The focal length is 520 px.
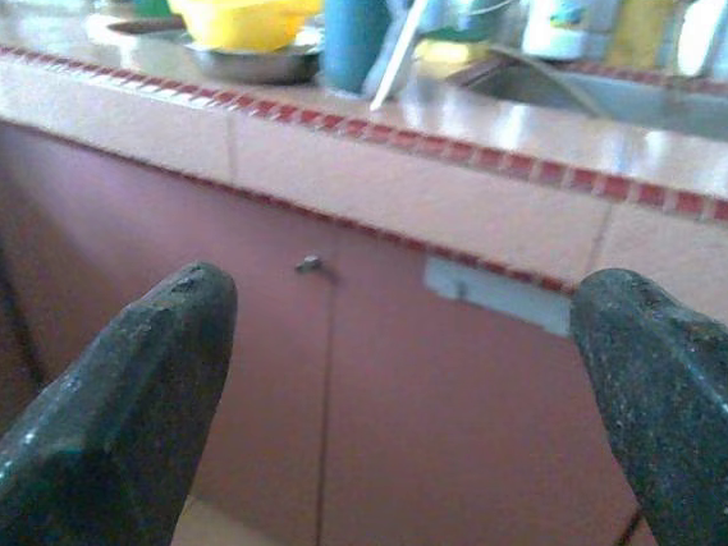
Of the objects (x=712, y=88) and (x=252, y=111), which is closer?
(x=252, y=111)

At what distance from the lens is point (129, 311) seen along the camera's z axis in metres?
0.07

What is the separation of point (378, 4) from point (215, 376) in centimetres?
36.9

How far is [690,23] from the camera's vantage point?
0.66 meters

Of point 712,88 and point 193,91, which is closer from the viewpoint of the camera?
point 193,91

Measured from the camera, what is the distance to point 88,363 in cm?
6.5

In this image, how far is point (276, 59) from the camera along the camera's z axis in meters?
0.44

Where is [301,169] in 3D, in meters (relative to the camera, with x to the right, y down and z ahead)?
(-0.049, -0.081, 0.400)

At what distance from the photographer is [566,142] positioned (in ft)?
1.20

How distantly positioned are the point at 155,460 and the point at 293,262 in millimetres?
467

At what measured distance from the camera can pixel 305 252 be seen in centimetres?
51.5

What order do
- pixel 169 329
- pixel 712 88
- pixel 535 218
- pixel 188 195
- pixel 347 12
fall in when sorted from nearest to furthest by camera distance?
pixel 169 329 → pixel 535 218 → pixel 347 12 → pixel 188 195 → pixel 712 88

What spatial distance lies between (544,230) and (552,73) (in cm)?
47.3

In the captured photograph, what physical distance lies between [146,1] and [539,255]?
0.75m

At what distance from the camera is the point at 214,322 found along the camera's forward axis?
0.277ft

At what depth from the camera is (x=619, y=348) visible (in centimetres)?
8.3

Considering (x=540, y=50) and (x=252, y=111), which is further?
(x=540, y=50)

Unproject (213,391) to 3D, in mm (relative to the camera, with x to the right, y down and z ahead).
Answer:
(-25, 19, 85)

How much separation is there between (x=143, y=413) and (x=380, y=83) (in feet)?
1.29

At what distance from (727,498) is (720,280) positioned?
0.29 m

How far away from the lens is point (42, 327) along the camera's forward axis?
0.89 metres

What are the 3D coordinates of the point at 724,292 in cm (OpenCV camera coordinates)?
(21.1, 1.1, 29.9)

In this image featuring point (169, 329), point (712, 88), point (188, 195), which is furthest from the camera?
point (712, 88)
